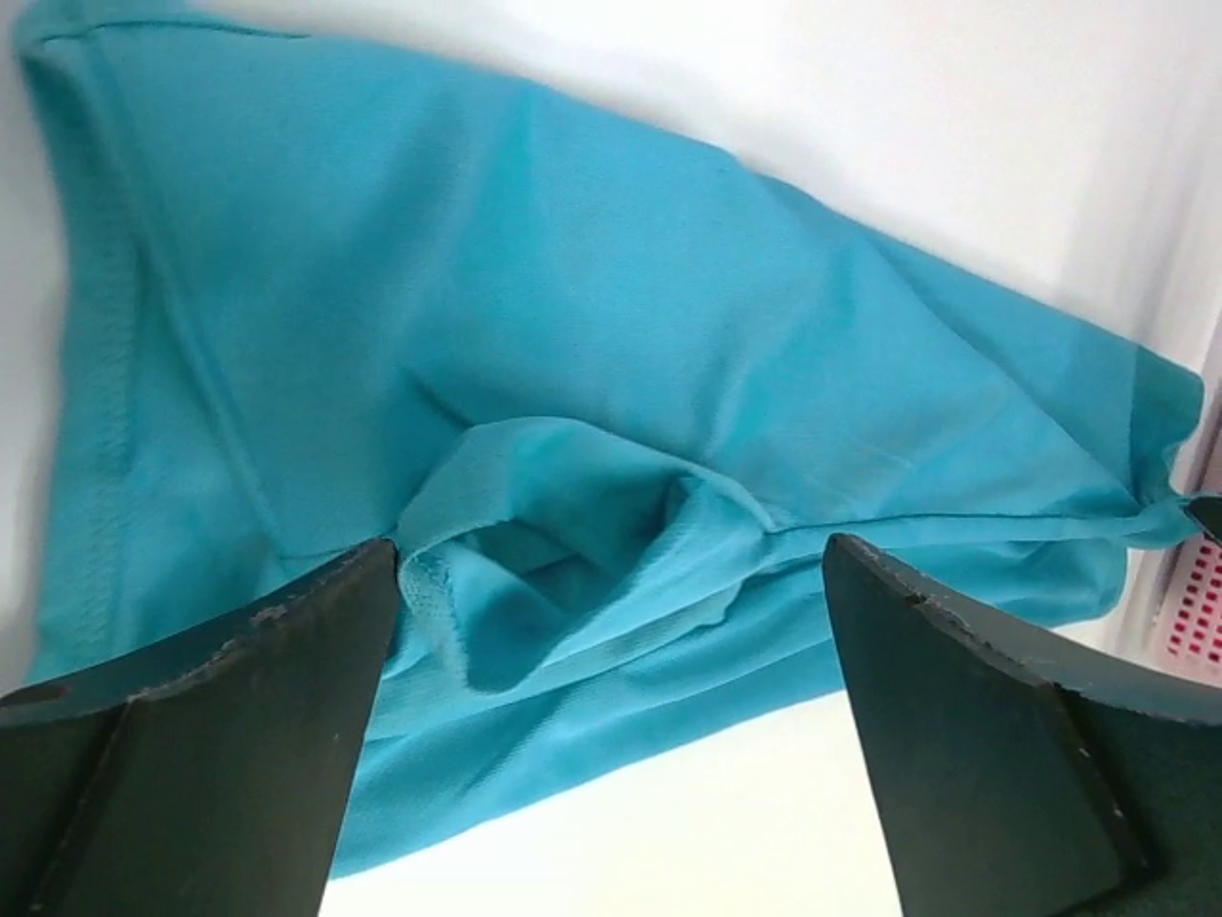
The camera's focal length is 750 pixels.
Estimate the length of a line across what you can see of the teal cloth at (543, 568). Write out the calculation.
True size ≈ 22.0 cm
Edge pixels: (491, 816), (637, 124)
Size in the image = √((637 - 491)² + (816 - 124)²) = 707 px
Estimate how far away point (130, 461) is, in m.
0.169
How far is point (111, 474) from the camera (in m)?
0.167
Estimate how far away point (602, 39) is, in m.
0.221
